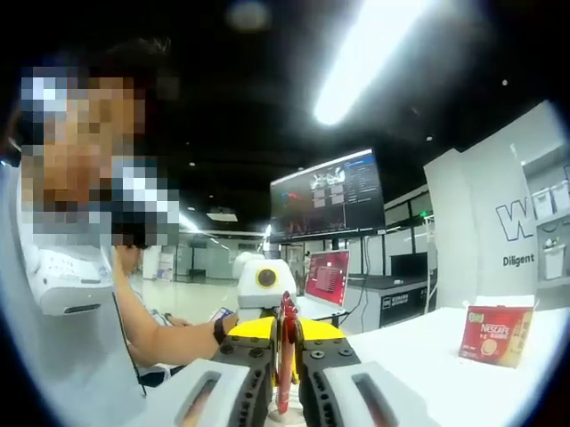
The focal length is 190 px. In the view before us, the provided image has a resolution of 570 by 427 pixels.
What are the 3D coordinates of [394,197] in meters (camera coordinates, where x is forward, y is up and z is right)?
(3.727, 0.768, 2.452)

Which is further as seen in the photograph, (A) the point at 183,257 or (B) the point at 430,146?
(A) the point at 183,257

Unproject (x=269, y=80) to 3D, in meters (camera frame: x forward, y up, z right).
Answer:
(1.416, 1.494, -0.176)

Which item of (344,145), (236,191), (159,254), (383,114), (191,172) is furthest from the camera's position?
(159,254)

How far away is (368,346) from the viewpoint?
55.2cm

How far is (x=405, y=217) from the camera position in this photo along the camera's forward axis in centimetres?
358.6

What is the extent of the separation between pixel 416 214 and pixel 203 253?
5648 millimetres

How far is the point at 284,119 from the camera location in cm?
198.0

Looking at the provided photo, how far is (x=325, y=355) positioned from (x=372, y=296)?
2426mm

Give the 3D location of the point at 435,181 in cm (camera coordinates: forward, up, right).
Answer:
(211.6, 74.1, 225.3)

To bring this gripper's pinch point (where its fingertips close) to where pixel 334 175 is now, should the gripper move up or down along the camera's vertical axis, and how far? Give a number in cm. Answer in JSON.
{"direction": "up", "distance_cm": 29.8}

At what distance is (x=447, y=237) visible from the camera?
1909 millimetres

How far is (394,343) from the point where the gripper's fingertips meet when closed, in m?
0.671

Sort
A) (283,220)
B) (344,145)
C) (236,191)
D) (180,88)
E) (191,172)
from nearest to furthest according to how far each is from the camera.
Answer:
(283,220), (180,88), (344,145), (191,172), (236,191)

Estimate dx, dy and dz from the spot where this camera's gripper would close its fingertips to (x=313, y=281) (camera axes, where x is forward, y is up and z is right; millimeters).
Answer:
(792, -202, 124)

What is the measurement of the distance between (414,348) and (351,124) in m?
2.312

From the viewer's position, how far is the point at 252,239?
5.444 meters

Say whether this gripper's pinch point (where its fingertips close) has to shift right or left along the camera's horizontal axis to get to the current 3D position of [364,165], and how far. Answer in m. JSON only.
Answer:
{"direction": "right", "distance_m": 0.305}

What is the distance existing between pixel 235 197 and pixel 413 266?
4.005 m

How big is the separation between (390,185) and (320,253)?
3.216 metres

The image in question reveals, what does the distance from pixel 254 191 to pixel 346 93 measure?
2957mm

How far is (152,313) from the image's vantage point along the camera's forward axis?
0.639 meters

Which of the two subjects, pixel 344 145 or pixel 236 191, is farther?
pixel 236 191

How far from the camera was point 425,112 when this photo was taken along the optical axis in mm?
1390

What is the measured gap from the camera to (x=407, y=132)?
1.807m

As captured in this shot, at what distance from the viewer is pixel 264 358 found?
64 millimetres

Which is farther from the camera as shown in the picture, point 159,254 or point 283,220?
point 159,254
